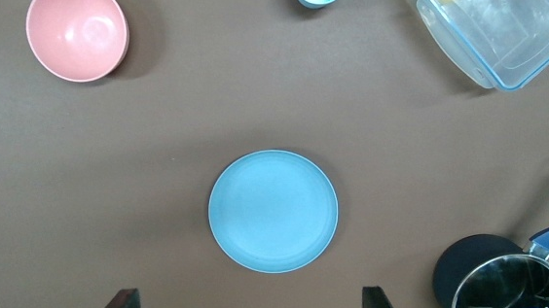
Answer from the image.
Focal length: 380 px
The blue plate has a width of 0.202 metres.
